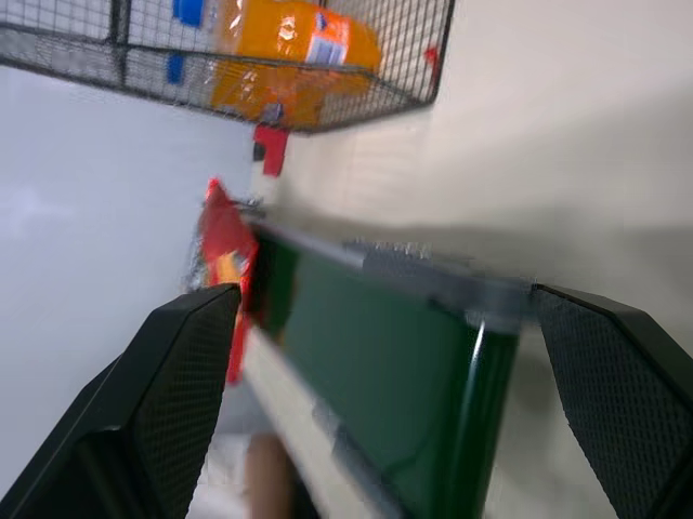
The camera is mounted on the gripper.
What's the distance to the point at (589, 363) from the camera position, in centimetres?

7.9 centimeters

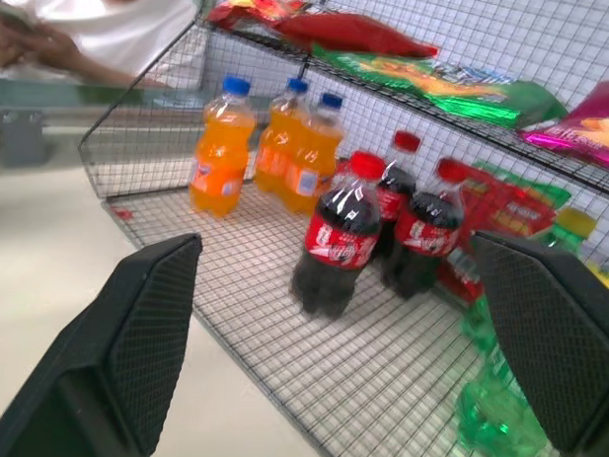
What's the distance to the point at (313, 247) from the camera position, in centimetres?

35.3 centimeters

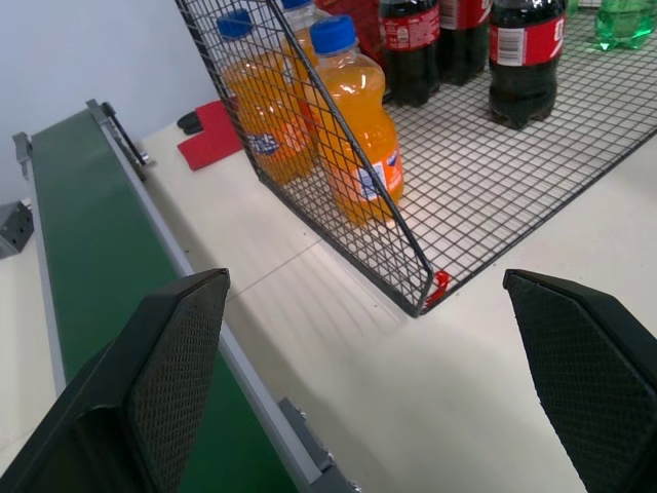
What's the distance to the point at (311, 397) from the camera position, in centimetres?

25.8 centimeters

